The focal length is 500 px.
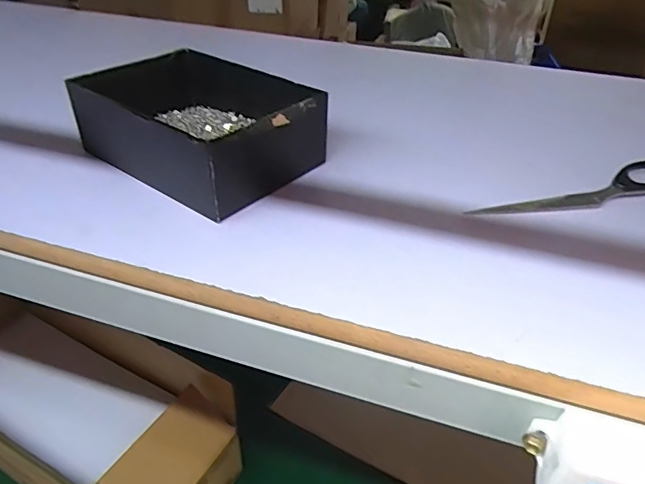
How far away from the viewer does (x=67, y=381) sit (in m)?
1.009

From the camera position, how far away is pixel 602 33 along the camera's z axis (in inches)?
76.48

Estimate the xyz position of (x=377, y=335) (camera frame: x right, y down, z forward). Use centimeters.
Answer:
(2.8, 4.8, 25.8)

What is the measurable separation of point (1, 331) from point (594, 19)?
2.157 metres

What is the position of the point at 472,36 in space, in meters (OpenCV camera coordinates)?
(0.506, -0.697, 1.702)

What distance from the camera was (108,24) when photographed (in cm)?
83.5

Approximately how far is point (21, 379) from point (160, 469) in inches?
18.14

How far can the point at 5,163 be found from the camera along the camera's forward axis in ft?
1.423

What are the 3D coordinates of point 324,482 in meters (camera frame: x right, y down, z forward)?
(0.004, 0.439, 0.915)

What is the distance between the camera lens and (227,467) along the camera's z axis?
755 mm

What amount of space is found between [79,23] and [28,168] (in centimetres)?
34.7

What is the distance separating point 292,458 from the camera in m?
0.948

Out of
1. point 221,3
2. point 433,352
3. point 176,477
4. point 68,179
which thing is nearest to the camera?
point 433,352

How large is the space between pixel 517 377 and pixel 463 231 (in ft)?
0.456

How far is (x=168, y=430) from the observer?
693mm

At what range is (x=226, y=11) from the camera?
122.1 centimetres

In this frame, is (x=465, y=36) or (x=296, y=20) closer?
(x=296, y=20)

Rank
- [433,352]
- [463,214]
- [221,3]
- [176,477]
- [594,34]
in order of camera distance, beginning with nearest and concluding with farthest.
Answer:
1. [433,352]
2. [463,214]
3. [176,477]
4. [221,3]
5. [594,34]

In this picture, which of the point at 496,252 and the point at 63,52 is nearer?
the point at 496,252

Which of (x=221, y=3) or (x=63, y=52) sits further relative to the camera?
(x=221, y=3)

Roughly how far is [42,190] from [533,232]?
50.8cm

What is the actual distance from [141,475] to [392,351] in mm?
553

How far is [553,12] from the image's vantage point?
1953 mm
